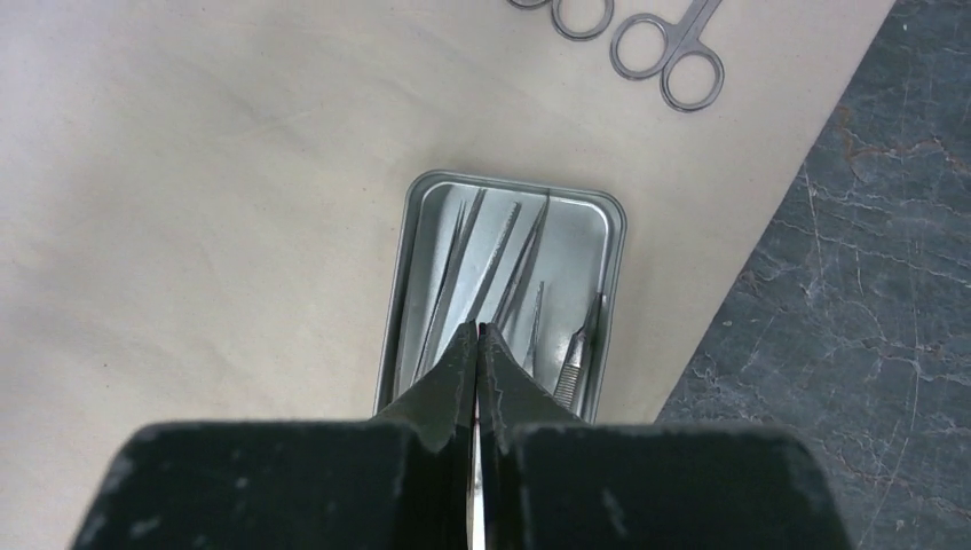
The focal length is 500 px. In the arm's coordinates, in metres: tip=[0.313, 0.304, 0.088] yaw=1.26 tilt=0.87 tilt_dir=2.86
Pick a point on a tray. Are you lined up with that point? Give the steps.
Tray: pixel (581, 241)
Spot straight below the gripper: (485, 311)
Offset right in the image ≈ 0.042 m
Offset up in the image ≈ 0.031 m
Image right, in the arm's axes = (cos(yaw), sin(yaw)) = (cos(1.26), sin(1.26)) = (0.306, 0.952)
Image up, in the arm's axes = (-sin(yaw), cos(yaw)) = (-0.952, 0.306)
Move = offset right × image right + offset up × image up = 0.042 × (0.306, 0.952) + 0.031 × (-0.952, 0.306) = (-0.017, 0.049) m
Goal = tip + move = (0.313, 0.304) + (-0.017, 0.049) = (0.296, 0.353) m
Length of the move = √((-0.017)² + 0.049²) = 0.052 m
Lined up (within 0.02 m)? 0.052 ≥ 0.02, so no
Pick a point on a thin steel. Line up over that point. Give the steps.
Thin steel: pixel (683, 33)
Spot straight below the gripper: (485, 311)
Offset right in the image ≈ 0.086 m
Offset up in the image ≈ 0.122 m
Image right, in the arm's axes = (cos(yaw), sin(yaw)) = (cos(1.26), sin(1.26)) = (0.306, 0.952)
Image up, in the arm's axes = (-sin(yaw), cos(yaw)) = (-0.952, 0.306)
Move = offset right × image right + offset up × image up = 0.086 × (0.306, 0.952) + 0.122 × (-0.952, 0.306) = (-0.090, 0.119) m
Goal = tip + move = (0.313, 0.304) + (-0.090, 0.119) = (0.223, 0.423) m
Length of the move = √((-0.090)² + 0.119²) = 0.149 m
Lined up before the move (within 0.02 m)? 0.149 ≥ 0.02, so no
